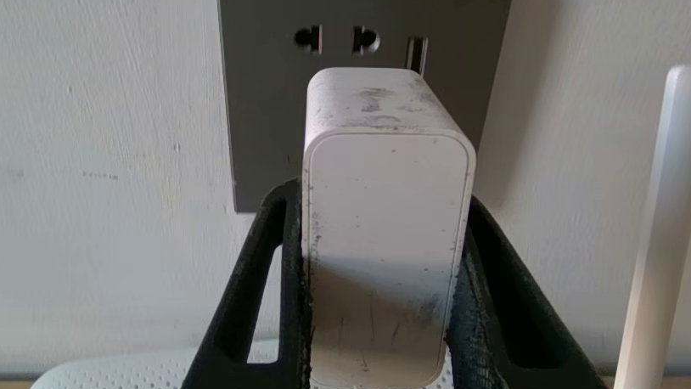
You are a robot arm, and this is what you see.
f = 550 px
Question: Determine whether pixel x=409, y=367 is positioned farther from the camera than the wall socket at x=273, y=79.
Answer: no

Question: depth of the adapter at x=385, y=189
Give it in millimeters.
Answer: approx. 96 millimeters

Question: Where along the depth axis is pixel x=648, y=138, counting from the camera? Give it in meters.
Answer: approx. 0.216 meters

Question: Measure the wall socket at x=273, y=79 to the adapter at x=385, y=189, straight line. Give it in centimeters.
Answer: approx. 9.8 centimeters

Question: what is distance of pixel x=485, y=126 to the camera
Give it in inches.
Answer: approx. 8.1 inches

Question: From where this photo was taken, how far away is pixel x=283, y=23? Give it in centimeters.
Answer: approx. 17.3 centimeters

